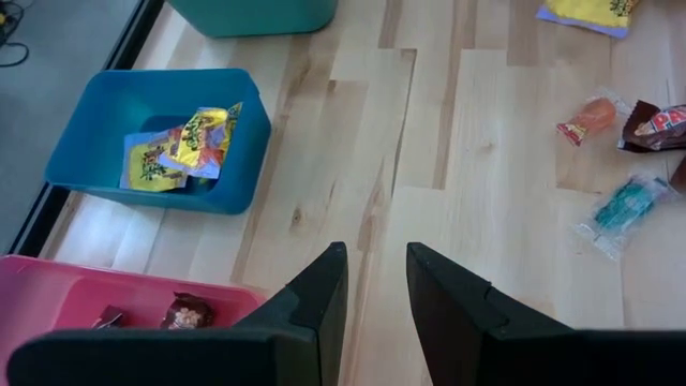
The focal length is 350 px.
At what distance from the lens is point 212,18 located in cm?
38.6

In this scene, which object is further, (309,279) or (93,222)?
(93,222)

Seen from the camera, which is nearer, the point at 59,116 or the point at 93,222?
the point at 93,222

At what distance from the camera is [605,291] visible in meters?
0.248

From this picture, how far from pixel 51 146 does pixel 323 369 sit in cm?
214.1

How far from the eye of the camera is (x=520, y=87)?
32.0cm

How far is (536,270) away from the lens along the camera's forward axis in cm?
26.2

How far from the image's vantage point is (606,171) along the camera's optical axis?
0.910ft

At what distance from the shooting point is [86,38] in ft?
6.235

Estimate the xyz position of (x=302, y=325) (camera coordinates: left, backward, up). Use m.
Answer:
(0.007, -0.059, -0.022)

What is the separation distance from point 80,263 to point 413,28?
1.392 ft

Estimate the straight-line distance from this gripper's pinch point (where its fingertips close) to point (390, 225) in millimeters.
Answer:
192

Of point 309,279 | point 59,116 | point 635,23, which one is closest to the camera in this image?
point 309,279

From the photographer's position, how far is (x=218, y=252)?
32.4 centimetres

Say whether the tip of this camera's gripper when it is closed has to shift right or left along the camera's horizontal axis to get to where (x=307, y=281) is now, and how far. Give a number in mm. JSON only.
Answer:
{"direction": "left", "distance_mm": 19}

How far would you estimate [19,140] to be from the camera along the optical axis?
1.710m

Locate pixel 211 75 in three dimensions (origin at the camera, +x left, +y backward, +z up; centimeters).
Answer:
(12.5, -32.2, 11.2)

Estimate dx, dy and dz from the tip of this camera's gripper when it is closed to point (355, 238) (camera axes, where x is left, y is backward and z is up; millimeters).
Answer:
(2, -192, -18)

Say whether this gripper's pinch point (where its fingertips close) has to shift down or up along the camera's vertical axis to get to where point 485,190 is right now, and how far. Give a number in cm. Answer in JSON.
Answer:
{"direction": "up", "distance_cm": 2.4}

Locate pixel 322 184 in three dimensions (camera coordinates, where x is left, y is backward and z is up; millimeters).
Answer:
(22, -326, 11)

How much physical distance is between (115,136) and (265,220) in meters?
0.201

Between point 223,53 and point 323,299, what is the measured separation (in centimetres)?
42.3

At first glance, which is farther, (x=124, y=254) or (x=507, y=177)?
(x=124, y=254)

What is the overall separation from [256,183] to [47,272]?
0.682 ft

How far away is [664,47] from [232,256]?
0.430 meters

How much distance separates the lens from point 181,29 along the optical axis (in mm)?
449

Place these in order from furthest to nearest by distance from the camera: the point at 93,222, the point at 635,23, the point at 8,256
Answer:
the point at 93,222, the point at 635,23, the point at 8,256
